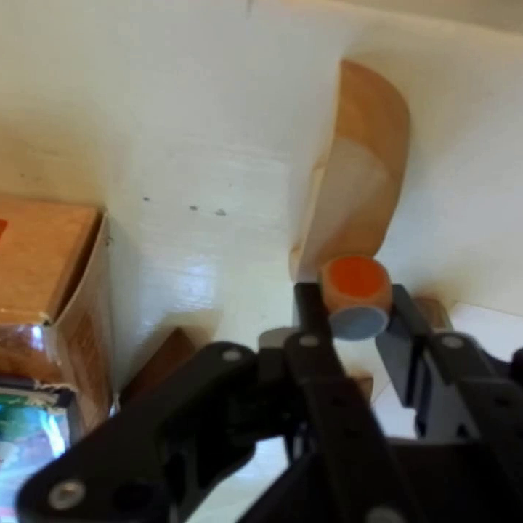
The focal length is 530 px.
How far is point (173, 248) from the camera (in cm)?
19.2
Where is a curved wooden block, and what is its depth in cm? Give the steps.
Location: (357, 176)
Edge pixels: (336, 256), (384, 77)
Span in the image = √((384 − 336)² + (256 − 77)²) = 185 px
Actual span ≈ 5.2 cm
Depth = focal length × actual span / span in the image = 530 × 5.2 / 185 = 14.9 cm
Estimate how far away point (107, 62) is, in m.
0.147
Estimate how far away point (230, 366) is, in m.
0.115
